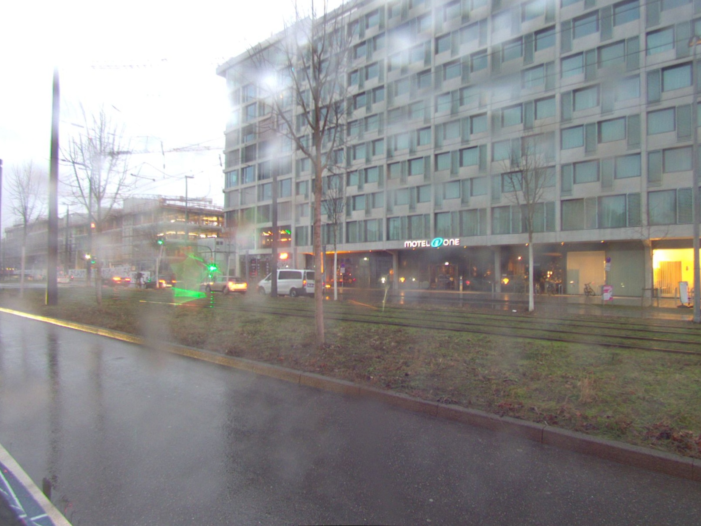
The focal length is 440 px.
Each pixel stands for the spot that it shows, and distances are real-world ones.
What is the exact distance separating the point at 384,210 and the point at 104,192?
112ft

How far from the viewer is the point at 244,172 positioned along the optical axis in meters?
66.8

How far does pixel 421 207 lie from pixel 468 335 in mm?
35436

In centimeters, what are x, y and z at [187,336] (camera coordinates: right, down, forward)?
(-331, 145, 887)

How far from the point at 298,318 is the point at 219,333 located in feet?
11.3

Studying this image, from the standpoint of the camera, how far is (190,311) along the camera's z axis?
1559 cm

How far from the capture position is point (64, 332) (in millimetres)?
10479

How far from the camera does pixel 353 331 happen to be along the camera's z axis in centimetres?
963

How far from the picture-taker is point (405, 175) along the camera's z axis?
44800 millimetres

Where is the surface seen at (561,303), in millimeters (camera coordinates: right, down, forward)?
(14126, 2618, 29284)

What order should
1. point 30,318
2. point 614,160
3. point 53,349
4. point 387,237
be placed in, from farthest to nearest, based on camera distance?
point 387,237 → point 614,160 → point 30,318 → point 53,349

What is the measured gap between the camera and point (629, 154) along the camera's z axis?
32.0 meters

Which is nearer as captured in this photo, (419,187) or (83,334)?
(83,334)

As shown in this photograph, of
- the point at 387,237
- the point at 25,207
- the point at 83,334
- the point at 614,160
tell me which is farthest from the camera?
the point at 387,237

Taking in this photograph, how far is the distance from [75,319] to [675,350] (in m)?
14.0

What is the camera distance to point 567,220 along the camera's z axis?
28.1 metres

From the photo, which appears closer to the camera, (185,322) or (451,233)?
(185,322)

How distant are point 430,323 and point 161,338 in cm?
635

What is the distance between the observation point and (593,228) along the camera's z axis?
33.3 meters

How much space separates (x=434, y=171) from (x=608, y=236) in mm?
16393

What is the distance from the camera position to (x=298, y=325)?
10987mm

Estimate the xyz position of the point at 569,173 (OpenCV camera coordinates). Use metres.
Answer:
(17.29, -6.85, 34.54)

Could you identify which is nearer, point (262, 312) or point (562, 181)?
point (262, 312)
